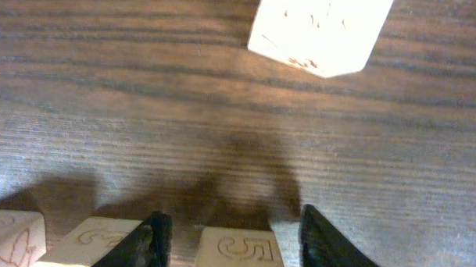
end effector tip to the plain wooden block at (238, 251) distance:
1 cm.
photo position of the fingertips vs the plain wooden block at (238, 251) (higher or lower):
Higher.
